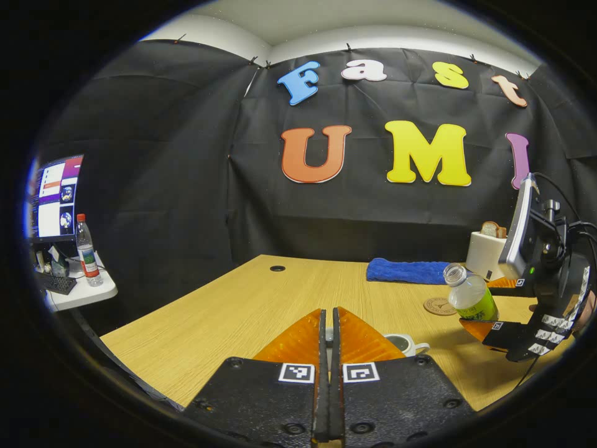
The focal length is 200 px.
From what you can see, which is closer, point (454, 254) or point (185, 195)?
point (454, 254)

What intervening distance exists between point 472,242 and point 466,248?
79mm

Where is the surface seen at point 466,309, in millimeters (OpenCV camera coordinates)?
(207, 125, 161)

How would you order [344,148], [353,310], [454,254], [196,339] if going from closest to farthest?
[196,339], [353,310], [454,254], [344,148]

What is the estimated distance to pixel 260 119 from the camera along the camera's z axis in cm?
91.3

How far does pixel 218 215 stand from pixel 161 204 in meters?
0.303

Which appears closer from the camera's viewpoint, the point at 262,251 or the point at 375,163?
the point at 375,163

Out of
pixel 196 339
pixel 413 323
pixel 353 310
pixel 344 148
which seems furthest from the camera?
pixel 344 148

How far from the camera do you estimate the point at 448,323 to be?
275 mm

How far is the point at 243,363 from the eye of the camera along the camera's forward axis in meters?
0.066

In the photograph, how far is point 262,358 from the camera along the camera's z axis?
78mm

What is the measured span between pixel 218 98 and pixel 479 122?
129.5cm

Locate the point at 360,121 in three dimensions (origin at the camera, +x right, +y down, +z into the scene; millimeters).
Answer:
(253, -515, 737)

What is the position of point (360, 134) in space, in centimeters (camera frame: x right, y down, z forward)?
(24.9, -43.8, 73.8)

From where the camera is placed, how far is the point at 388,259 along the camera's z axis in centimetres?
71.3

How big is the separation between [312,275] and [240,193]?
594mm

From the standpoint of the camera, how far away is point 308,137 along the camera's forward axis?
0.841 metres

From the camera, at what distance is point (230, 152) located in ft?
3.117

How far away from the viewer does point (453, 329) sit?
9.76 inches

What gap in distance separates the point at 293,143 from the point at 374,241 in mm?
619

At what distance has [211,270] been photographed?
35.21 inches

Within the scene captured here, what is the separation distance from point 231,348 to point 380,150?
0.848 meters

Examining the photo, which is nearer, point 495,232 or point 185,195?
point 495,232
